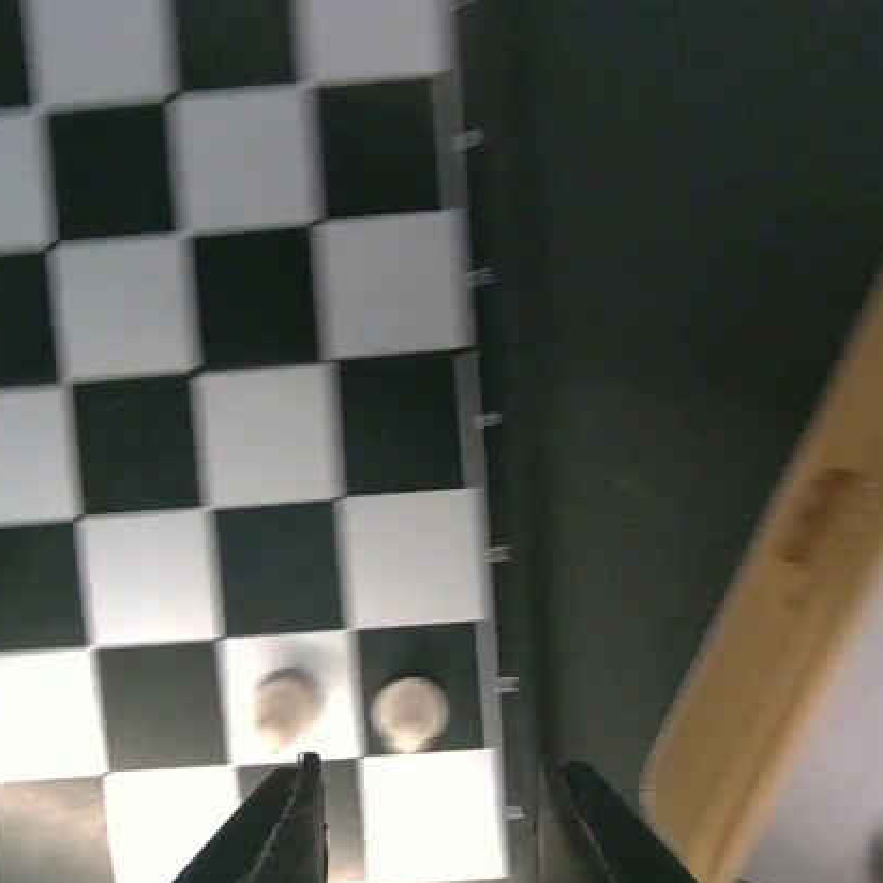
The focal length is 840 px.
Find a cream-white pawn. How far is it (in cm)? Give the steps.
Position in the image: (408, 716)
Edge pixels: (383, 740), (436, 686)
Span in pixels = sqrt((436 - 383)^2 + (740 - 686)^2) = 76 px
True span ≈ 1.8 cm
Depth = focal length * true span / span in pixels = 840 * 1.8 / 76 = 19.9 cm
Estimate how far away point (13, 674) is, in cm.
20.3
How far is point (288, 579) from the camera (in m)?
0.200
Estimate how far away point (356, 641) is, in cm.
20.1
